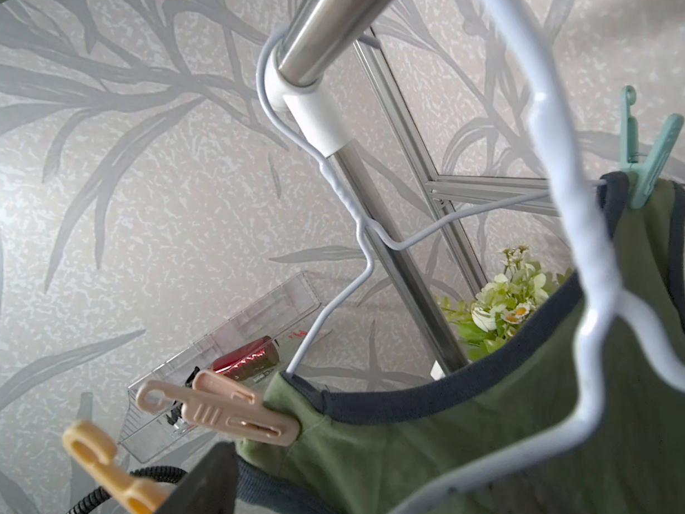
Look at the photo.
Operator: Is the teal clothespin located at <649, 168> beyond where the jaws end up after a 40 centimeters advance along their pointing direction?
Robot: No
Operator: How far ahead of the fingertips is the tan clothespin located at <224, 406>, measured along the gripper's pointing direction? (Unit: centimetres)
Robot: 6.2 centimeters
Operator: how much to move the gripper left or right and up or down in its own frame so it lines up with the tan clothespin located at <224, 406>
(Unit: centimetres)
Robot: Left by 6.6 centimeters, then down by 5.4 centimeters
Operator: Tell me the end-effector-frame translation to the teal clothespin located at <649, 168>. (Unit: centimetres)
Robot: Right by 18.4 centimeters, then up by 2.1 centimeters, then forward by 17.5 centimeters
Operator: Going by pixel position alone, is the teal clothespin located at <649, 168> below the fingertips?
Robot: No
